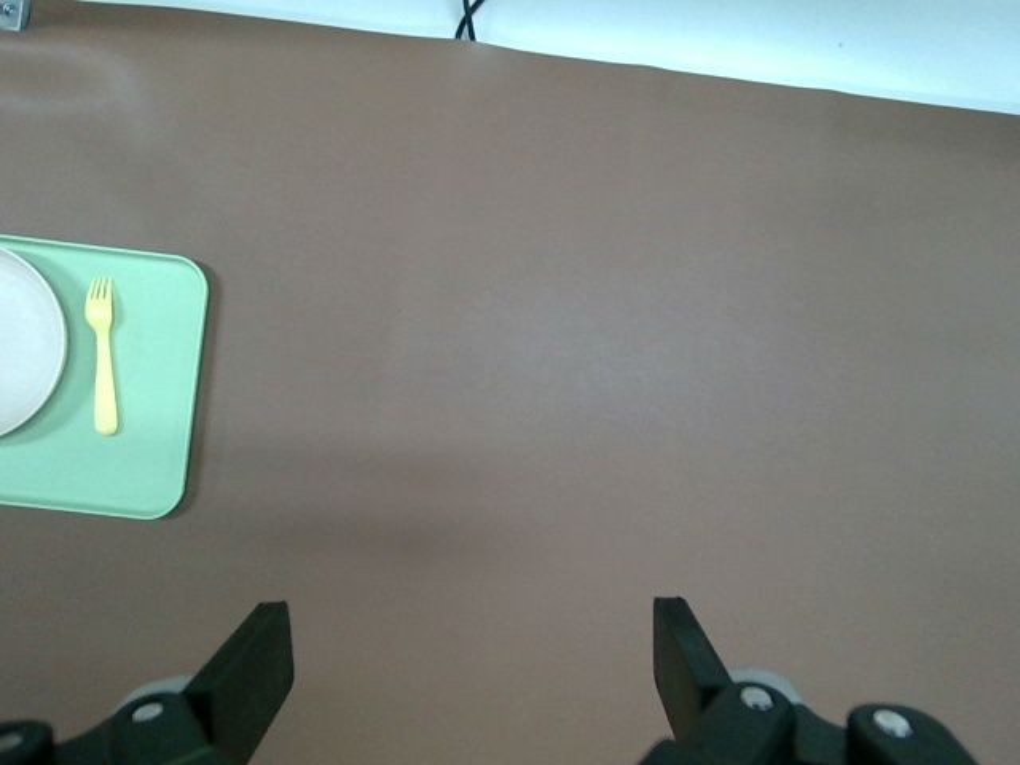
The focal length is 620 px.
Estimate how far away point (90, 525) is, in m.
0.612
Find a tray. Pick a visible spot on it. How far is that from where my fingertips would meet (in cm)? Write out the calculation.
Where the fingertips would meet: at (473, 609), depth ≈ 16.4 cm
Tray: at (58, 466), depth ≈ 60.9 cm
Ahead = object depth − fingertip depth = 60.9 − 16.4 = 44.5 cm
Right of the fingertips ≈ -44.4 cm
Down from the fingertips ≈ 2.1 cm
Straight-line distance = √(ahead² + right² + down²) = √(44.5² + (-44.4)² + 2.1²) = 62.9 cm
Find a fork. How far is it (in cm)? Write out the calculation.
Pixel: (101, 290)
Opposite edges: (97, 278), (103, 434)
Size in the image = √((103 − 97)² + (434 − 278)²) = 156 px
Physical size ≈ 15.7 cm
Distance = focal length × physical size / size in the image = 620 × 15.7 / 156 = 62.4 cm
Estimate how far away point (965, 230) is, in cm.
63.4
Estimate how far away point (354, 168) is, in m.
0.625
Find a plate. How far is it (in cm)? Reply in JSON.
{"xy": [34, 330], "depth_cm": 61.2}
